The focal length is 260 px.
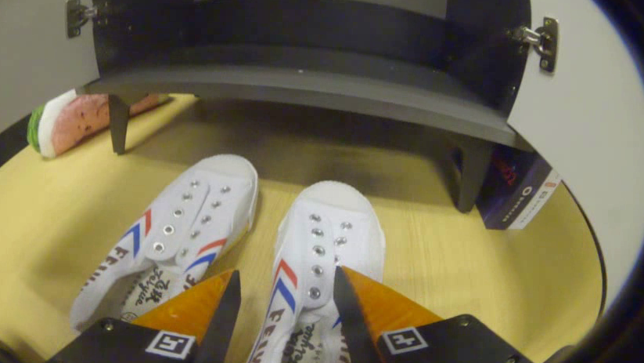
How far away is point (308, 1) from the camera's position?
347mm

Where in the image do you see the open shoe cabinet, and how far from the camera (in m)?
(298, 80), 0.191 m

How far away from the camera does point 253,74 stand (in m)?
0.200

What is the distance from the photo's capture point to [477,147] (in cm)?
22.2

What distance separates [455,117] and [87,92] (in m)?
0.380

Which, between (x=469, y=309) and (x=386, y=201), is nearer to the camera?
(x=469, y=309)

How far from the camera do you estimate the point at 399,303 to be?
10.4 centimetres

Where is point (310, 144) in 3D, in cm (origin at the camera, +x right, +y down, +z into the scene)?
(-1.5, -5.7, 33.9)

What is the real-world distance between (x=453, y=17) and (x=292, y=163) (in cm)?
42.0

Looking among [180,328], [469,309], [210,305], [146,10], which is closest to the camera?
[180,328]

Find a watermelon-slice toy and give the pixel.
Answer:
(67, 117)

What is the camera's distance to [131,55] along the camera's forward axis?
24.4cm

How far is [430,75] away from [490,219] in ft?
0.751

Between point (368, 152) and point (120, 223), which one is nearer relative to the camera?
point (120, 223)

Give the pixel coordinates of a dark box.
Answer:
(516,186)

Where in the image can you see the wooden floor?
[16,237]

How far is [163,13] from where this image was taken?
10.80 inches

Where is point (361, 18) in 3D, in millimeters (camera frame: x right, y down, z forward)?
(85, -329, 362)

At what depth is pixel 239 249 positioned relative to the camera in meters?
0.209

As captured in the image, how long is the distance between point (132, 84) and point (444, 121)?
28.4cm

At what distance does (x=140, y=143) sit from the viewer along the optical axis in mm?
300
